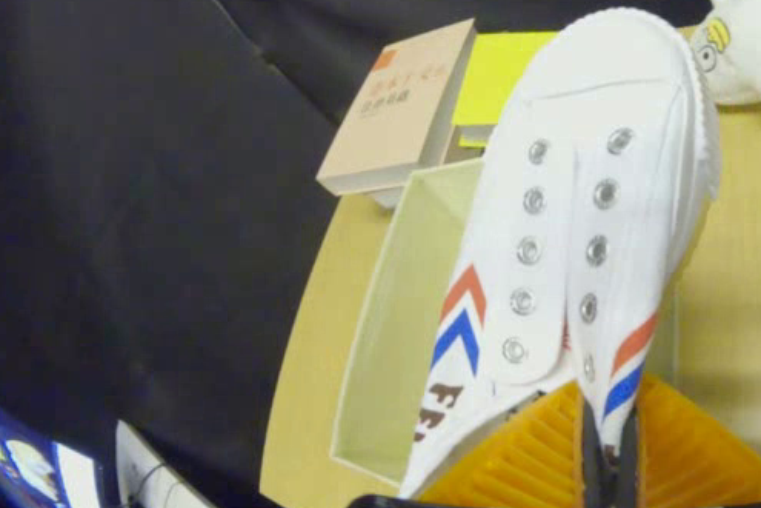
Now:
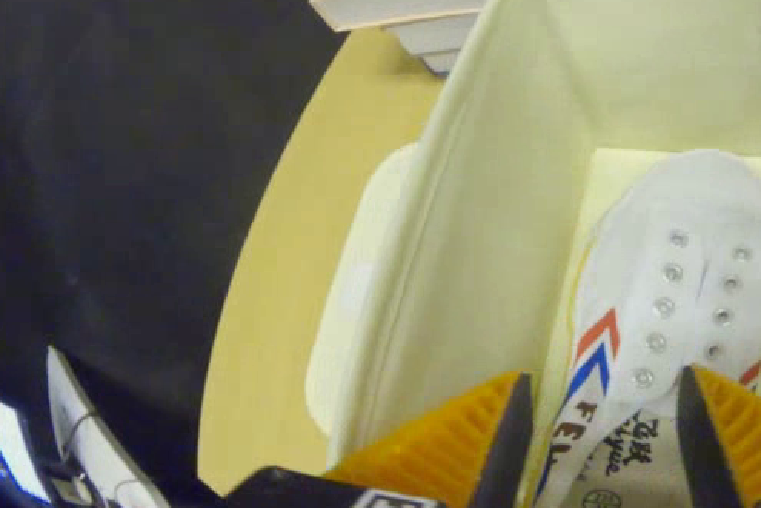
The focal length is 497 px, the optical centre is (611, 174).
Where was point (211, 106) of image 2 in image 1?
[251, 236]
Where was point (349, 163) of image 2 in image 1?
[358, 275]
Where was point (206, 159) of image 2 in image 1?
[252, 275]
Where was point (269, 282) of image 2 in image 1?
[313, 352]
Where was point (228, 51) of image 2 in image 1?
[258, 194]
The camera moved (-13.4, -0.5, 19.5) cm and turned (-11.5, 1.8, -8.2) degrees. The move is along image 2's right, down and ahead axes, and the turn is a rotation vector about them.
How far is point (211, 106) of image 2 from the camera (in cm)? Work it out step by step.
In image 1: (251, 236)
Lens distortion: too large to triangulate
Estimated depth ~ 49.6 cm
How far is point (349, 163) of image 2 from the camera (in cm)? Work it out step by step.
In image 1: (358, 275)
Lens distortion: too large to triangulate
Estimated depth ~ 37.4 cm
